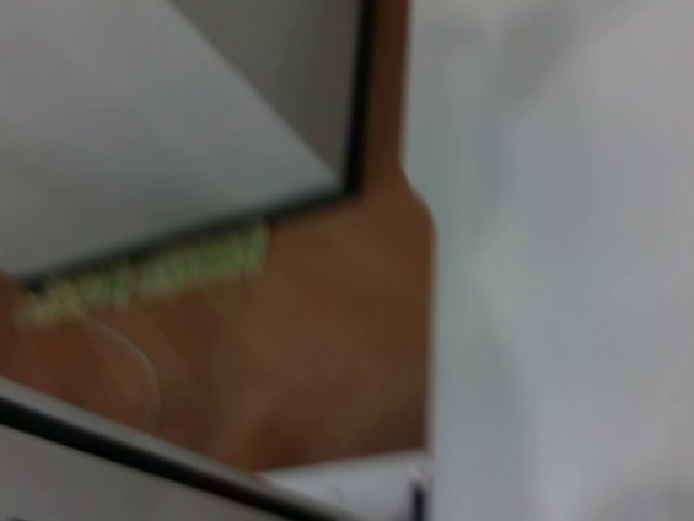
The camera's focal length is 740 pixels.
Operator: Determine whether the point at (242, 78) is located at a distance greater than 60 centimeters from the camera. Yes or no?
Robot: yes
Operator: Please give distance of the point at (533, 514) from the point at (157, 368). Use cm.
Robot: 137.5 centimeters
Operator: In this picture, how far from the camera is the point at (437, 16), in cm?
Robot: 52.3 centimeters
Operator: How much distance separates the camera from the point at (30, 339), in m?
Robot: 1.895 meters
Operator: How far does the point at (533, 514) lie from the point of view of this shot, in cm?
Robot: 32.1 centimeters
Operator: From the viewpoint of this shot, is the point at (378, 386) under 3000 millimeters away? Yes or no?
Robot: yes
